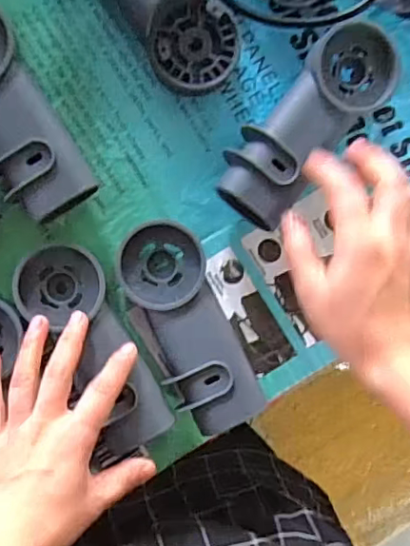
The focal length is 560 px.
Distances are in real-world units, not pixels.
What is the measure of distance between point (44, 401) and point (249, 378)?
15.2cm

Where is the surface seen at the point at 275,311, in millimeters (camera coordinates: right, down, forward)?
(56, 31, 457)

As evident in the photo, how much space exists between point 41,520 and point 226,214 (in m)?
0.258

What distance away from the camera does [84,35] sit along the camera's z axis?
0.426 m

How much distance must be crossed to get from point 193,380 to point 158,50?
0.797ft

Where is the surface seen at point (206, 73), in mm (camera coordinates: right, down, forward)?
(1, -147, 421)

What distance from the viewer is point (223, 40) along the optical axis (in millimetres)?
422

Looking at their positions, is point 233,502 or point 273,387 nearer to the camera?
point 273,387

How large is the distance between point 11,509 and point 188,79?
0.319m

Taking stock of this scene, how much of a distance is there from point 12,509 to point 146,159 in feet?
0.869

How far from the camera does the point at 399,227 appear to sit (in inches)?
14.13

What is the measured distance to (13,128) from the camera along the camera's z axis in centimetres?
38.6

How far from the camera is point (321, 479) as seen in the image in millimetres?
751

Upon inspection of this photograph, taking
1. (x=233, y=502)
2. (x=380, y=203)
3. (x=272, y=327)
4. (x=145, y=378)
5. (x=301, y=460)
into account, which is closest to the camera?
(x=380, y=203)

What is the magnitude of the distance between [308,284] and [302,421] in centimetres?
41.7

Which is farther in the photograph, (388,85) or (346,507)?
(346,507)

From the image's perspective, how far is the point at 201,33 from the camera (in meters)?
0.419

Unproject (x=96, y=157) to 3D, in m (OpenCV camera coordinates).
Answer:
(-0.084, -0.089, 0.429)

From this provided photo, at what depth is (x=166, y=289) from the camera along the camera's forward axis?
42.0 centimetres

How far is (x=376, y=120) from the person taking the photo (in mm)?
465

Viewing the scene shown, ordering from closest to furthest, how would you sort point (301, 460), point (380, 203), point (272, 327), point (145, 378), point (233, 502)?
point (380, 203), point (145, 378), point (272, 327), point (233, 502), point (301, 460)

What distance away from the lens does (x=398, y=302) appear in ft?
1.154
